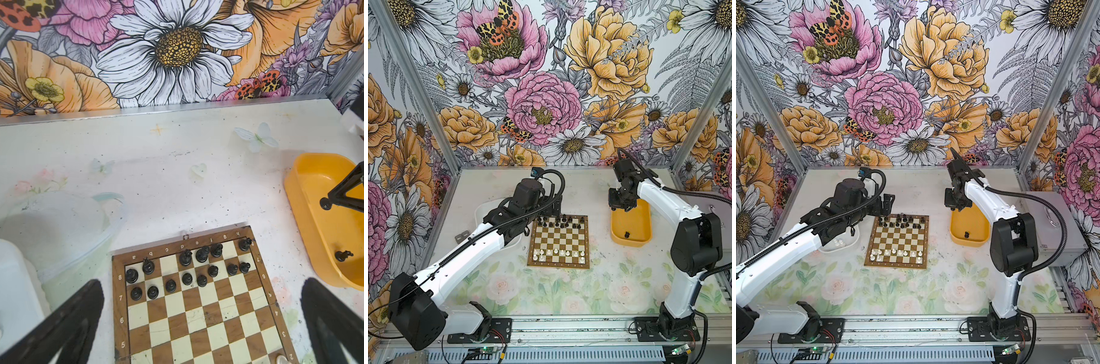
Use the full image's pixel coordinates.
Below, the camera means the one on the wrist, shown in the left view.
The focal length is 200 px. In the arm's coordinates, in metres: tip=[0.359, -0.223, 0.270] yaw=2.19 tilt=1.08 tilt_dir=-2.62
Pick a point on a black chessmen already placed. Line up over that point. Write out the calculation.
Black chessmen already placed: pixel (187, 279)
Going straight down, the gripper lands at: (171, 317)
Error right in the image ≈ 0.020 m
Error up in the image ≈ 0.043 m
Image right, in the arm's axes = (cos(yaw), sin(yaw)) = (cos(2.19), sin(2.19)) = (-0.580, 0.814)
Image up, in the arm's axes = (-sin(yaw), cos(yaw)) = (-0.814, -0.580)
Move = error right × image right + error up × image up = 0.020 × (-0.580, 0.814) + 0.043 × (-0.814, -0.580) = (-0.047, -0.009) m
New position = tip + move = (0.359, -0.223) + (-0.047, -0.009) = (0.312, -0.232) m
Length of the move = √((-0.047)² + (-0.009)²) = 0.048 m
Lined up before moving (within 0.02 m)? 0.048 ≥ 0.02, so no
